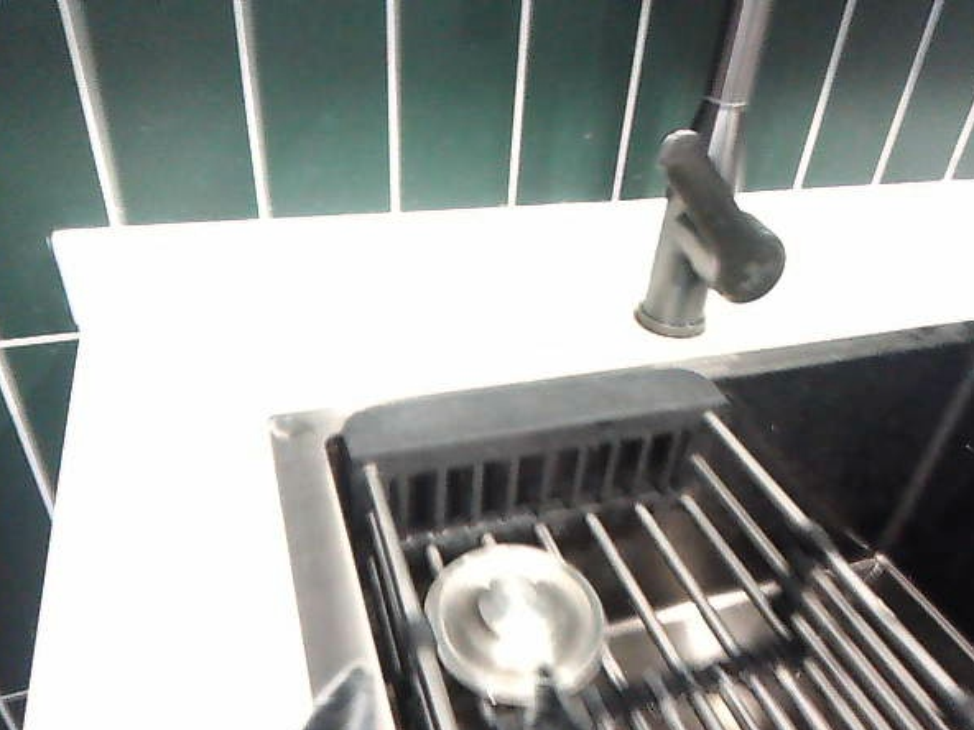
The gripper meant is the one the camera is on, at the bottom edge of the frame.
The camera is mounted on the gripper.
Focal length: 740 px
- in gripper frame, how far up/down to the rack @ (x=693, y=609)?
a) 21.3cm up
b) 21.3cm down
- b)
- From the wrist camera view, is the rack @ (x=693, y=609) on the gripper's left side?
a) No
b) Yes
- a)
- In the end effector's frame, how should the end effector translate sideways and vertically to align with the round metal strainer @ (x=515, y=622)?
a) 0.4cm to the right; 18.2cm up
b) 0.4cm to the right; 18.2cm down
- b)
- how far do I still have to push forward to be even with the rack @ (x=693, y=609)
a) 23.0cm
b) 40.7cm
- a)
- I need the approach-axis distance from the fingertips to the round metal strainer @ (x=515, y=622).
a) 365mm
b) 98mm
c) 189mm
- c)
